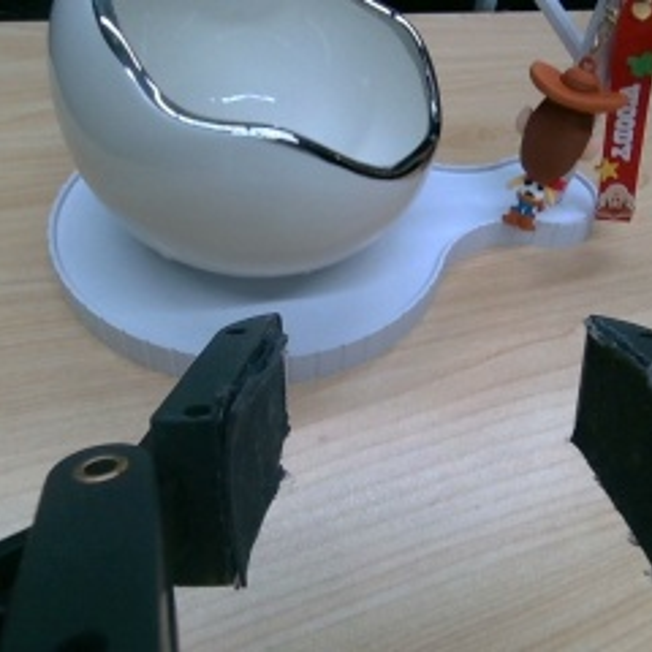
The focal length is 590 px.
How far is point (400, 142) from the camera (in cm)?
24.2
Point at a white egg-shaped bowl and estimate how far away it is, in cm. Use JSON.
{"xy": [251, 74], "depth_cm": 25.0}
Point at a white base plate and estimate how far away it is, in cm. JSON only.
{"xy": [156, 305], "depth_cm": 21.8}
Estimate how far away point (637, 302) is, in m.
0.27
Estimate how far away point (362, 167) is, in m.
0.18
